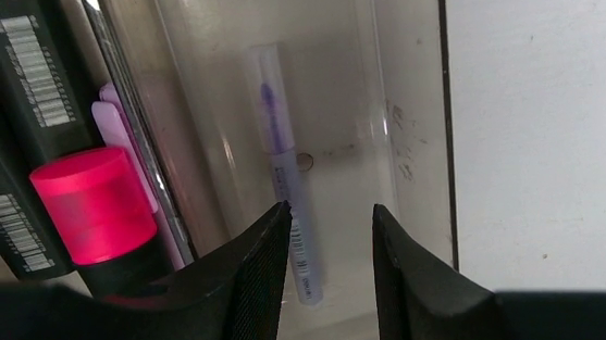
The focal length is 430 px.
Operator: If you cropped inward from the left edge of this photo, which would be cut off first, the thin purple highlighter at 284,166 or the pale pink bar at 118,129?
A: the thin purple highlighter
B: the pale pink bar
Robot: B
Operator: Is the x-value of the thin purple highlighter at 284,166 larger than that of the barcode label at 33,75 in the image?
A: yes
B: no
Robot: A
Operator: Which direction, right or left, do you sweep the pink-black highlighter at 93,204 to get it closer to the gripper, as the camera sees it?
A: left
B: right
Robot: B
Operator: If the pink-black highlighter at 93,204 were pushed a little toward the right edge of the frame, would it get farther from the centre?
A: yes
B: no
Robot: B
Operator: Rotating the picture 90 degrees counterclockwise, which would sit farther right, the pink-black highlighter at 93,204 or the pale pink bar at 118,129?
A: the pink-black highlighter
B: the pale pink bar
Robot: A
